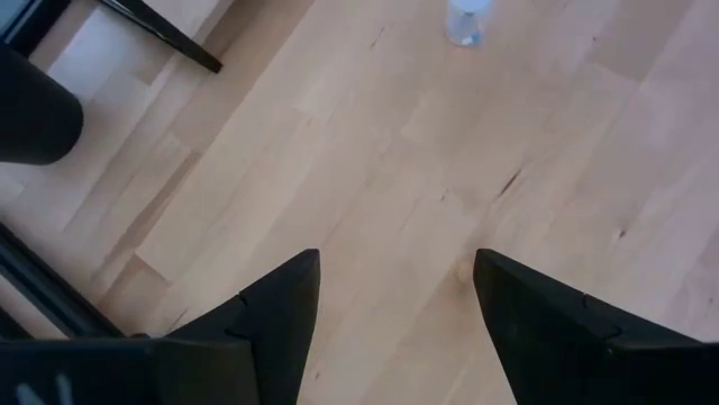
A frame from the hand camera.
What is the depth gap between the gripper fingertips and the black pot at pixel <41, 110>, along the approach direction only in centimetres? No need to be exact. Format: JSON Answer: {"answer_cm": 23}
to point at the black pot at pixel <41, 110> how must the gripper move in left right and up down
(Unit: centimetres) No need to be exact. Format: JSON Positive means right and up. Answer: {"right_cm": -29, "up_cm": 3}
